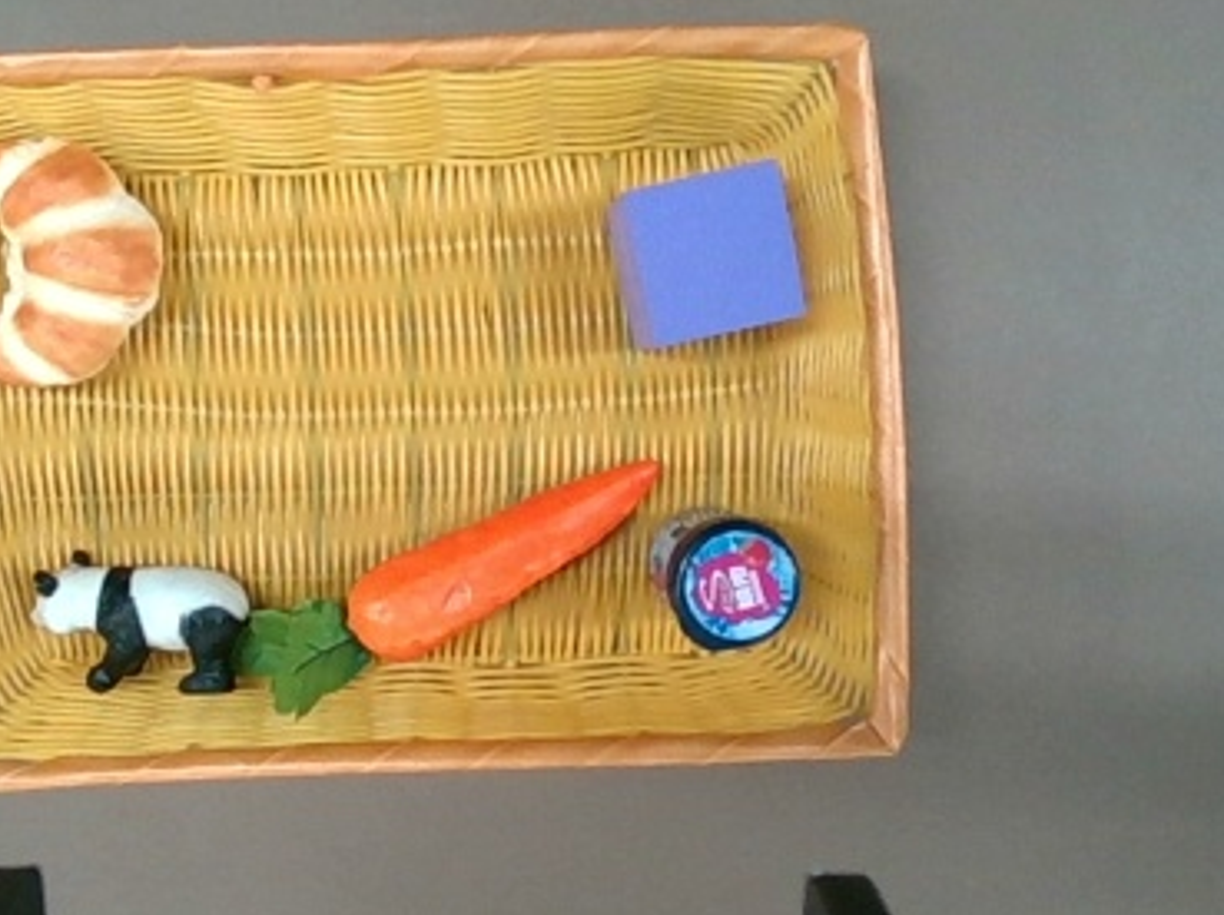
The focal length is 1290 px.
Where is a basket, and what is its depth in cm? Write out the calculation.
Position in the image: (379, 353)
Opposite edges: (359, 47), (390, 766)
Apparent size = sqrt((390 - 359)^2 + (766 - 47)^2) = 720 px
Real size: about 27.7 cm
Depth = focal length * real size / apparent size = 1290 * 27.7 / 720 = 49.6 cm
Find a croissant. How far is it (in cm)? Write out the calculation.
Position in the image: (84, 243)
Opposite edges: (56, 140), (61, 382)
Apparent size = sqrt((61 - 56)^2 + (382 - 140)^2) = 242 px
Real size: about 9.6 cm
Depth = focal length * real size / apparent size = 1290 * 9.6 / 242 = 51.2 cm
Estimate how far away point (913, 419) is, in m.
0.558
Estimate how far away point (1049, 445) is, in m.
0.560
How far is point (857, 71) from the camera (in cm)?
48.6
